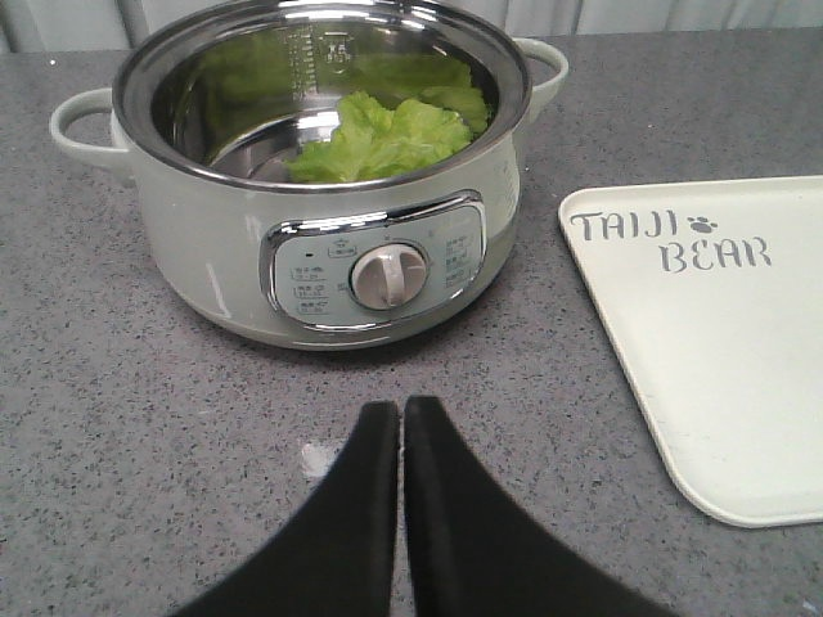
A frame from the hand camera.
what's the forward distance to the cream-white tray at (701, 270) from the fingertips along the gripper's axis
0.308 metres.
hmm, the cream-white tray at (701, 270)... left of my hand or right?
Right.
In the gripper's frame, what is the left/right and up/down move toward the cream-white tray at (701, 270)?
0.214 metres right, 0.083 metres down.
